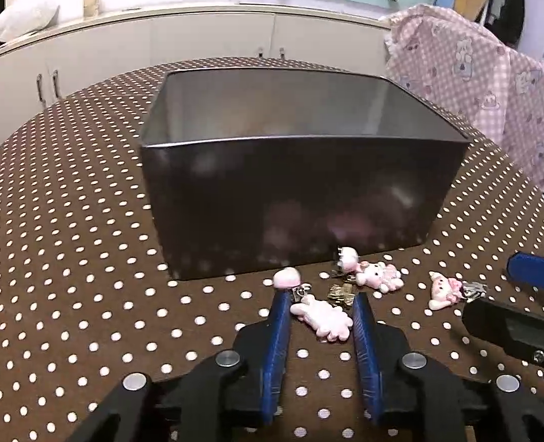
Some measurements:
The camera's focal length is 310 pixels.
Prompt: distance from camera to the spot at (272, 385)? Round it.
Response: Looks like 7 centimeters.

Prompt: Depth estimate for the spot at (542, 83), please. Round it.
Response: 57 centimeters.

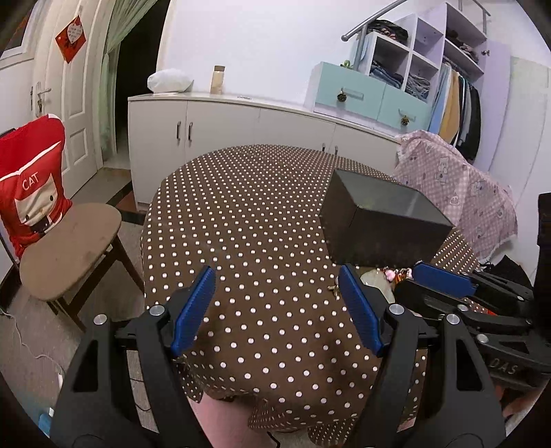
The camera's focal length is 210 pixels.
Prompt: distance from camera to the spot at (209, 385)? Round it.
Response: Looks like 9 centimeters.

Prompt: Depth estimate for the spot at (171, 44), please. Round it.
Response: 102 centimeters.

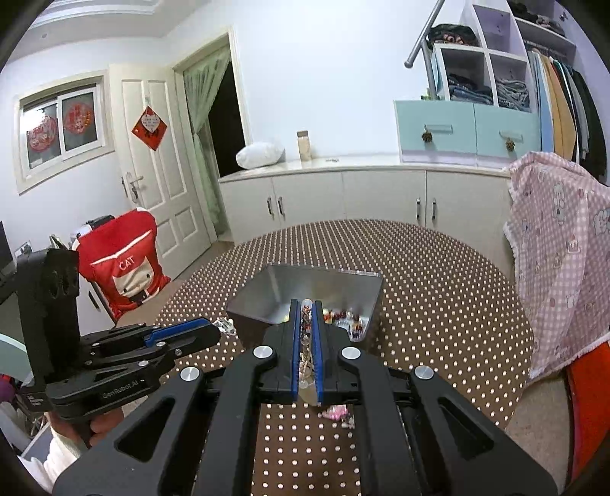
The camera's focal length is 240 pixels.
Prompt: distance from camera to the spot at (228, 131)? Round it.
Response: Looks like 204 centimeters.

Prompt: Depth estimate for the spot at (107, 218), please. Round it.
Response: 111 centimeters.

